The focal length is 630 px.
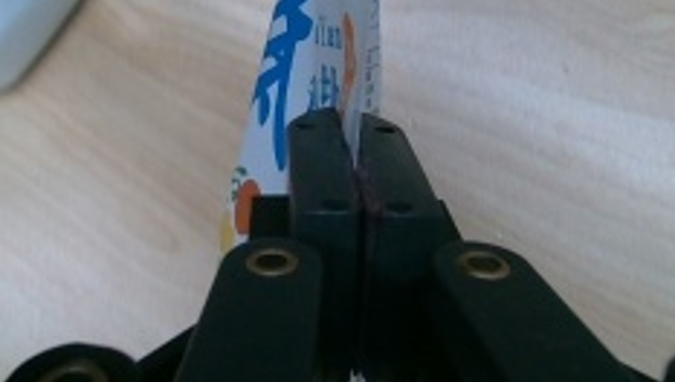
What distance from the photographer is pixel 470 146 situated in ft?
0.72

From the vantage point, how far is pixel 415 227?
7.9 cm

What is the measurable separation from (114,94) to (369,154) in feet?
0.52

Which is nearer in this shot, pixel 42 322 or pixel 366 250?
pixel 366 250

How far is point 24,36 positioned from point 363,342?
0.606 feet

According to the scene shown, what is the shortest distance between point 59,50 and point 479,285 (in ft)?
0.68

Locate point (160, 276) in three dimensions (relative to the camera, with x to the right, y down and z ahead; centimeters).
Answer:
(-6.1, 2.9, 21.6)

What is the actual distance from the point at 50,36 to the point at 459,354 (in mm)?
209

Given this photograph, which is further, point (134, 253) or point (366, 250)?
point (134, 253)

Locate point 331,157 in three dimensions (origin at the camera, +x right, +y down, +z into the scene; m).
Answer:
(-0.001, -0.005, 0.094)

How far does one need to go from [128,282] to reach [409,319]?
0.16 m

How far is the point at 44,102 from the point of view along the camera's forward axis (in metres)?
0.23

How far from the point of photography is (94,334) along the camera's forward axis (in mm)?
214

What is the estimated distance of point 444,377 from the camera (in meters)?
0.07

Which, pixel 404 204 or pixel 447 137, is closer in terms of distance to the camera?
pixel 404 204

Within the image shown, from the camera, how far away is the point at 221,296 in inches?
2.64

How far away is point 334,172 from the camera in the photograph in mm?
90

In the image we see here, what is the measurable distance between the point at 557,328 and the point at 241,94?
0.18 metres

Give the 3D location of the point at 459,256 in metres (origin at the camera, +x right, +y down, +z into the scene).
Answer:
(0.014, 0.008, 0.077)

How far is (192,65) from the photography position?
0.23 meters

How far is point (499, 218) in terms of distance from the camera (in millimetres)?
216
